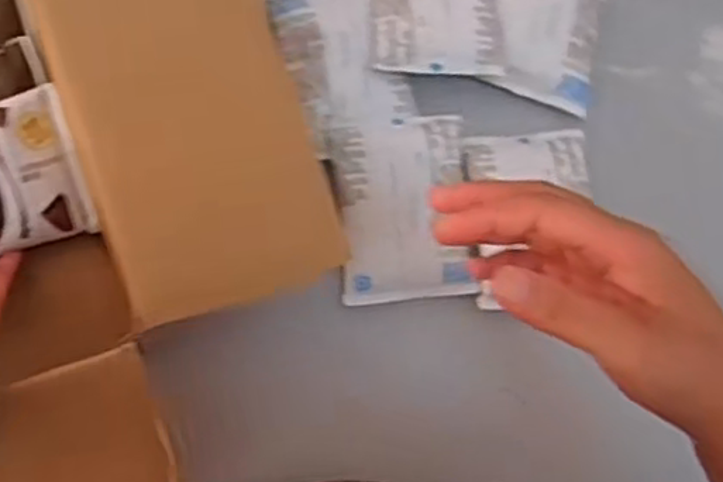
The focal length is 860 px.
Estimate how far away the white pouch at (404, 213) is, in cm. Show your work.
Edges: (408, 118), (408, 300)
Real size ≈ 12.9 cm
Size in pixels = 300 - 118 = 182 px
Depth = focal length × real size / size in pixels = 860 × 12.9 / 182 = 61.0 cm
